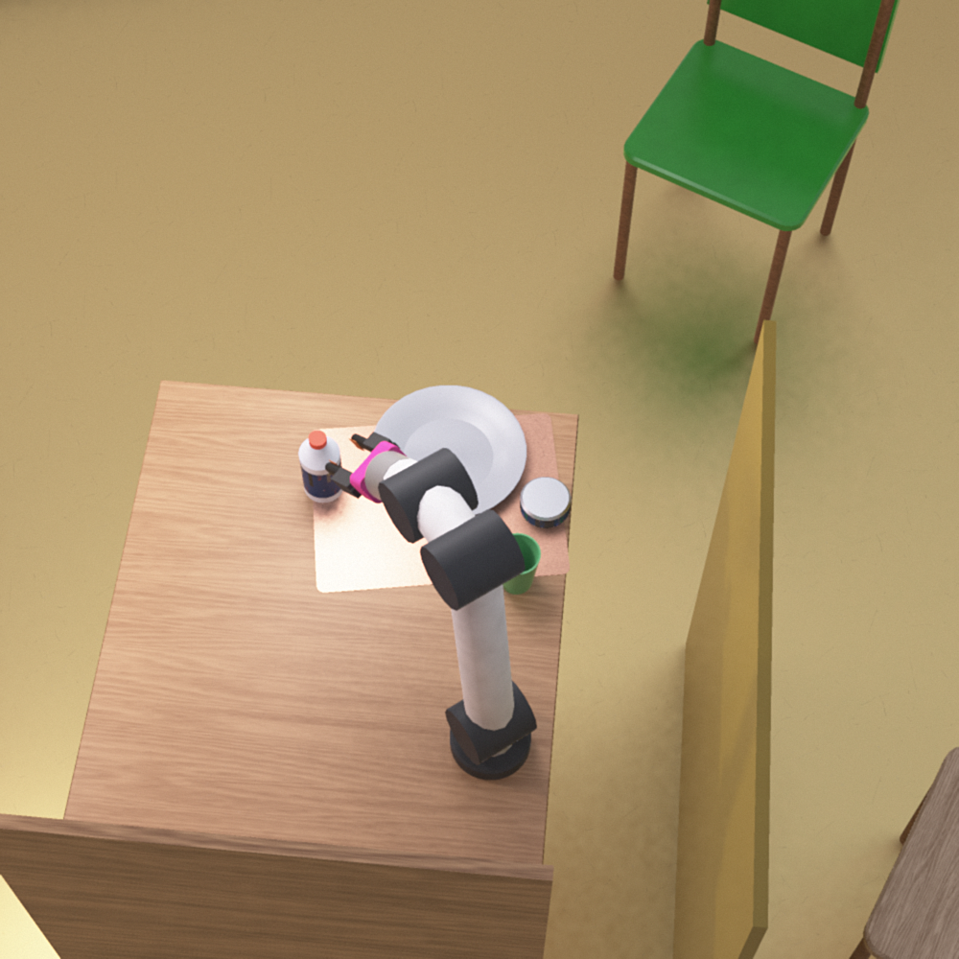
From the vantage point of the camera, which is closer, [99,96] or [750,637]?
[750,637]

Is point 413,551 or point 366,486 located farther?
point 413,551

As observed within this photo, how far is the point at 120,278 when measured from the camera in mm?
4370

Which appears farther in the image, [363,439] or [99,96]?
[99,96]

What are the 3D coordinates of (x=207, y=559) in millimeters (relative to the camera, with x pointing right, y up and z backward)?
(-450, -133, -2966)

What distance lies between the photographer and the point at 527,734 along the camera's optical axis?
8.947ft

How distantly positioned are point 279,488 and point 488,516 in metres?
0.763

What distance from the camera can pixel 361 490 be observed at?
2.592m

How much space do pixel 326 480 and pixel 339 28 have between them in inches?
86.64

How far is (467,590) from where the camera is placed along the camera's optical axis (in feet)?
7.632

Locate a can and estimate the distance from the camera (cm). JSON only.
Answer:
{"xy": [545, 502], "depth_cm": 298.2}

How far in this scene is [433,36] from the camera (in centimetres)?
478.1

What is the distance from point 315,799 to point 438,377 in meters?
1.651

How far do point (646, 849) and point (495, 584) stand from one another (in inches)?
57.69

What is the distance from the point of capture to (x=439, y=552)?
7.624 ft

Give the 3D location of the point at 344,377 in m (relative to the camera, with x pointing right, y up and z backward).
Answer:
(-0.318, 0.241, -4.226)

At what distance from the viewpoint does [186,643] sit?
9.475ft

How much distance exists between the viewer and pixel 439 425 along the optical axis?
3.096 m
